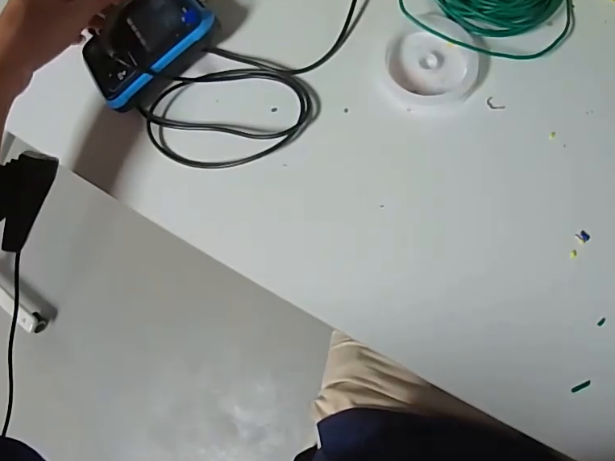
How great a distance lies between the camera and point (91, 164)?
36.1cm

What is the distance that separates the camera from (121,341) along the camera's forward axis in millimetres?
1161

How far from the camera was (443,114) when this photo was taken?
0.980ft

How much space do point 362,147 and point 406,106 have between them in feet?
0.128

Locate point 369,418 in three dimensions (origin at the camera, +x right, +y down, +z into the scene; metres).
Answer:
(0.063, 0.184, 0.461)

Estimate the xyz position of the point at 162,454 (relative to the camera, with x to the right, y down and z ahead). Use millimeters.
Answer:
(-351, 553, 1097)

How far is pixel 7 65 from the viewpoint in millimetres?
263

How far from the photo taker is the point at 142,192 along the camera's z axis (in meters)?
0.343

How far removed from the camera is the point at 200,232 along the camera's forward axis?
326 millimetres

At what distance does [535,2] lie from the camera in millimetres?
271

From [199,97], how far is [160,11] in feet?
0.242

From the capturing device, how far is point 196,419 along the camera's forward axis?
1.094 metres

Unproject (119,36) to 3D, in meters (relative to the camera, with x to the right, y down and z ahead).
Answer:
(-0.140, -0.148, 0.337)

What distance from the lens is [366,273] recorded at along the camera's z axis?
0.297 meters
